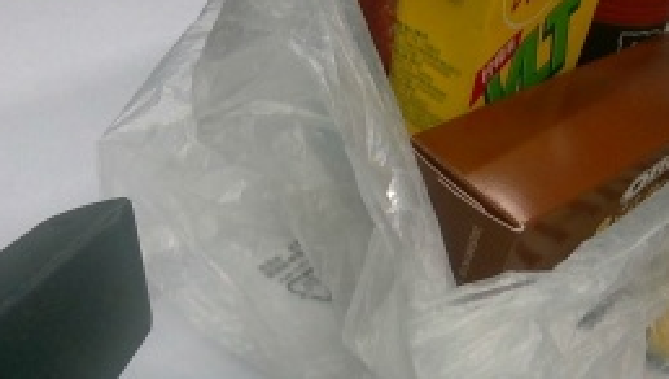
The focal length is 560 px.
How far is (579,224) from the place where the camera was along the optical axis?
0.175m

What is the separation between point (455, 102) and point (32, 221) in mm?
165

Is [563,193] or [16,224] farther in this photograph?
[16,224]

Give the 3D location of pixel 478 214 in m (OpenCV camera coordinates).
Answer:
(0.042, 0.007, 0.160)

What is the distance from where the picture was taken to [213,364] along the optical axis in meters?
0.177

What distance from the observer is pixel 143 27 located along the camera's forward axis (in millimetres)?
352

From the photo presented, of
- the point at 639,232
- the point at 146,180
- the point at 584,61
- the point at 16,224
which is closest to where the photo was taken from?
the point at 639,232

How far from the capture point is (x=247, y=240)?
0.209 metres

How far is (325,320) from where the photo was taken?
0.613ft

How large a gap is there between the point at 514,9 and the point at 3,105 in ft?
0.783

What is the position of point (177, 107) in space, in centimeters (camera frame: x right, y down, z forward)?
(-5.3, -2.8, 20.1)

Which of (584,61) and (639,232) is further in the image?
(584,61)

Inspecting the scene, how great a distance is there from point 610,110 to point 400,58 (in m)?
0.078

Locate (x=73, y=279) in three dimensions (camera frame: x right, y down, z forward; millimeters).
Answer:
(-33, 11, 73)

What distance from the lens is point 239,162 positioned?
0.667ft

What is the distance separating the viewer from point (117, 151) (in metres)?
0.195

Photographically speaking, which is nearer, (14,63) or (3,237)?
(3,237)

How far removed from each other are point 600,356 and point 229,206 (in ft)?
0.439

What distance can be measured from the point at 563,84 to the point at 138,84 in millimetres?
209

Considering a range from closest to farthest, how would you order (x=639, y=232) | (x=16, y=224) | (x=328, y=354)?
(x=639, y=232)
(x=328, y=354)
(x=16, y=224)

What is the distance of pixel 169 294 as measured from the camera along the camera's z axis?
7.42 inches

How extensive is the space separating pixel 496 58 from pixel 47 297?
0.529 ft

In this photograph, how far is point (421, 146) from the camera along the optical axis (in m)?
0.176
